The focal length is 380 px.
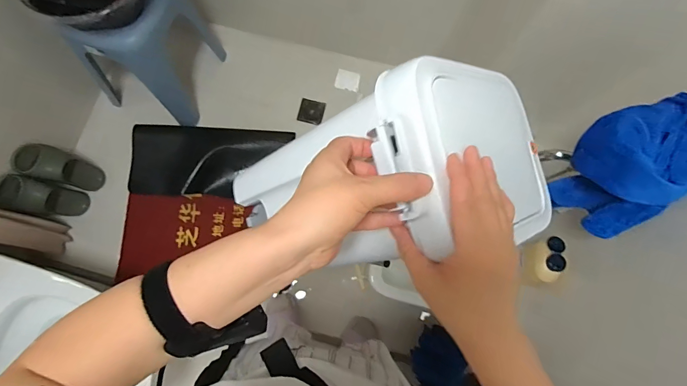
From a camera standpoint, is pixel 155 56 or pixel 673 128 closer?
pixel 673 128

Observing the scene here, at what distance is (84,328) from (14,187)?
1.187 m

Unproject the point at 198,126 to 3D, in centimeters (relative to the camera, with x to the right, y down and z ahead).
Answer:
(-55.2, -25.2, 139.8)

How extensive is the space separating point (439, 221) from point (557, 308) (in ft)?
2.214

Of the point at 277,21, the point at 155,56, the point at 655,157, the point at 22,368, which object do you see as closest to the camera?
the point at 22,368

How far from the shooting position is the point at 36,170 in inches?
44.79

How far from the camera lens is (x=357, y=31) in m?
1.419

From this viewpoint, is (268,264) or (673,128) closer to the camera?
(268,264)

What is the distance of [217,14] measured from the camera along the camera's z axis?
1285mm

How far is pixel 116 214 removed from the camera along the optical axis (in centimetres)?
139.9

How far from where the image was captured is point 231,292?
0.275 metres

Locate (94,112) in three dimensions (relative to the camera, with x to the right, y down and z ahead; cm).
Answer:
(-95.2, -30.5, 138.5)

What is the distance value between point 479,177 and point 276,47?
1.208 metres

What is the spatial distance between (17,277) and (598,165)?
1.295 meters

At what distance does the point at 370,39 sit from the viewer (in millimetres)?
1449

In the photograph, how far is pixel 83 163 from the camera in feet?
4.134

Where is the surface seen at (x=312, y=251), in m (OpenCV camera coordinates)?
(-0.023, 0.042, 0.274)

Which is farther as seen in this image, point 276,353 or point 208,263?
point 276,353

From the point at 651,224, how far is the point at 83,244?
5.272 feet

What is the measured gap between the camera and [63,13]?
0.851 meters

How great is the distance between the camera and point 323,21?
135.1 cm

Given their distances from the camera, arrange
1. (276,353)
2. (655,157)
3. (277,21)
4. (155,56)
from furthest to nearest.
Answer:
(277,21), (155,56), (655,157), (276,353)

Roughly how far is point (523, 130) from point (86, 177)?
139.5 centimetres
